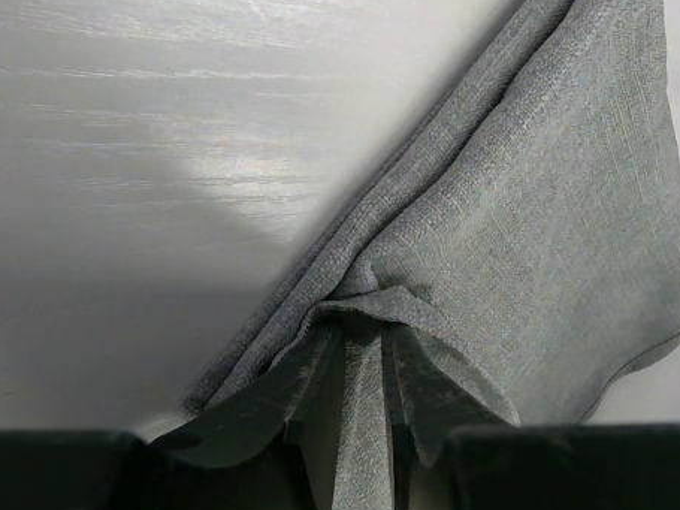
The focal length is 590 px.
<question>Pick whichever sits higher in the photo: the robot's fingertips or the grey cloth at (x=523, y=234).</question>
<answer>the grey cloth at (x=523, y=234)</answer>
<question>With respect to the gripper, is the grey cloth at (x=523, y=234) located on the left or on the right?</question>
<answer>right</answer>
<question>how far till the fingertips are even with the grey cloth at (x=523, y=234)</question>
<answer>4.4 centimeters</answer>
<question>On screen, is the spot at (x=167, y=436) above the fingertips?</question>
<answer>no</answer>
